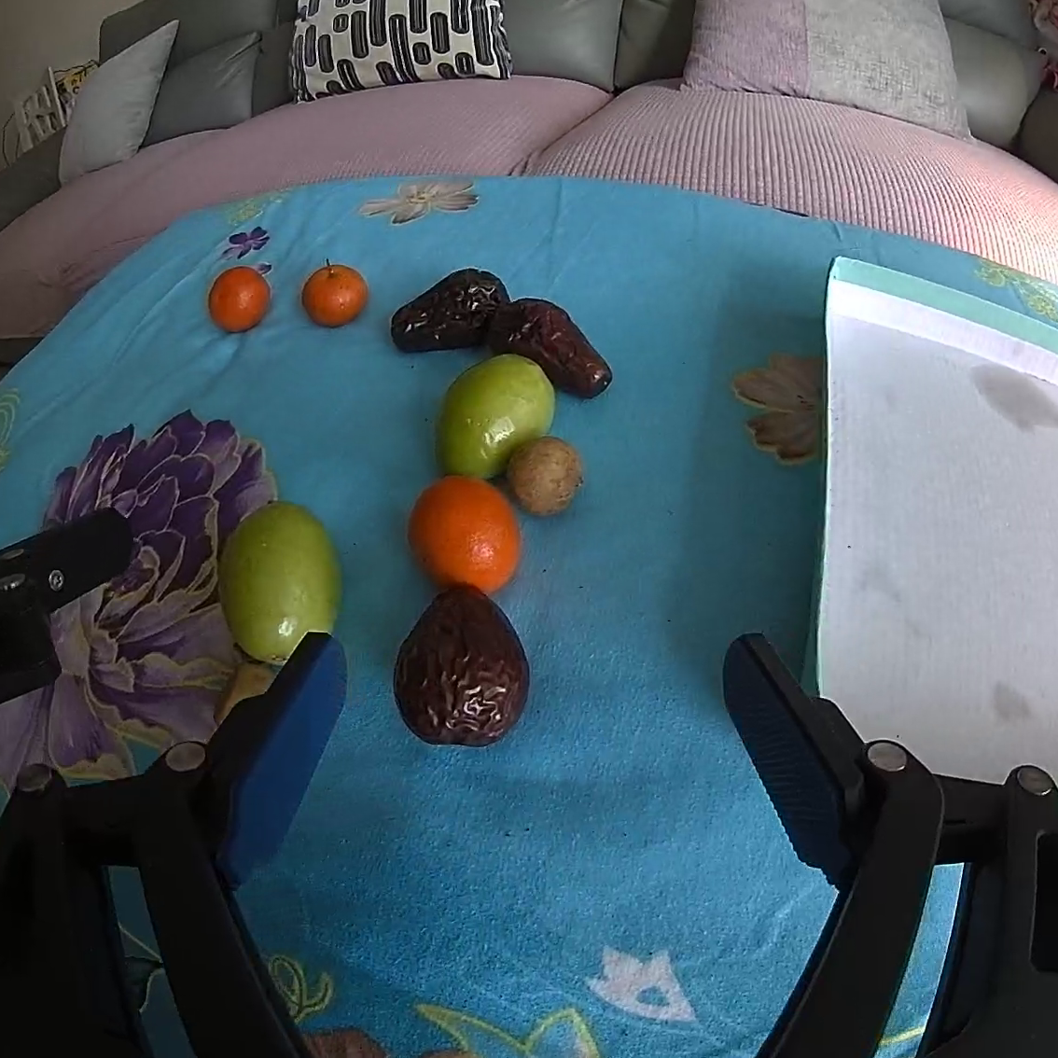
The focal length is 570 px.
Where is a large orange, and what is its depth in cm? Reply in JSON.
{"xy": [463, 522], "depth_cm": 15.8}
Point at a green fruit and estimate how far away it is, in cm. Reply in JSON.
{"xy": [498, 405], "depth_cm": 18.8}
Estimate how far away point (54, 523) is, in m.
0.20
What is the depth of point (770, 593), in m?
0.16
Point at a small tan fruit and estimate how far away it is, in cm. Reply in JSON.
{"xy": [545, 472], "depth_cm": 17.7}
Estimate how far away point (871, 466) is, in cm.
18.6
